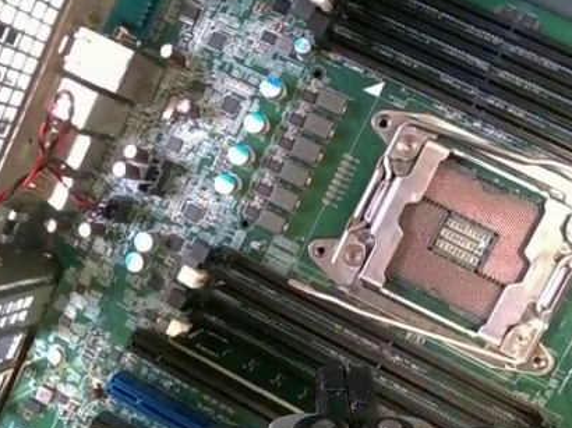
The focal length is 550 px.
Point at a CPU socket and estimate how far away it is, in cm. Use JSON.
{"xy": [469, 246], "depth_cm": 20.8}
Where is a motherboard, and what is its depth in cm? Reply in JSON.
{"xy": [261, 152], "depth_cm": 22.0}
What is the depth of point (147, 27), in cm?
22.3
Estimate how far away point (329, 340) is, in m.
0.214
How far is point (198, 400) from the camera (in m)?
0.229
